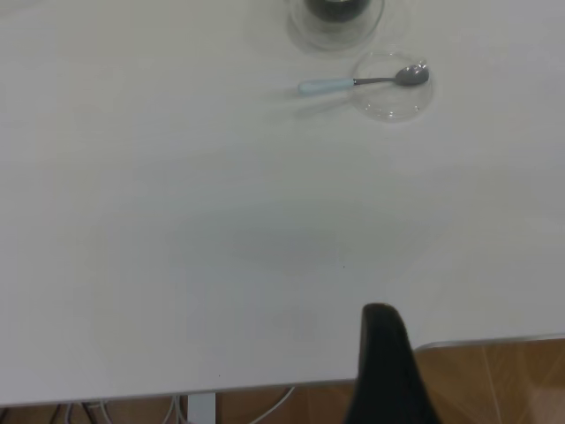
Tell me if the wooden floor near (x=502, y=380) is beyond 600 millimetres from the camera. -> Yes.
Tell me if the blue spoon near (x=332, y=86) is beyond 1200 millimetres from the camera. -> No.
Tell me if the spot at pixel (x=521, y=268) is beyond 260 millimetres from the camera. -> Yes.
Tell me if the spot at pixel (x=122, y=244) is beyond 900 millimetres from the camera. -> No.
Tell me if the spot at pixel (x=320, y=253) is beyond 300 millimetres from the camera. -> Yes.
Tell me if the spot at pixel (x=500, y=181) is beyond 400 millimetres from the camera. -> Yes.
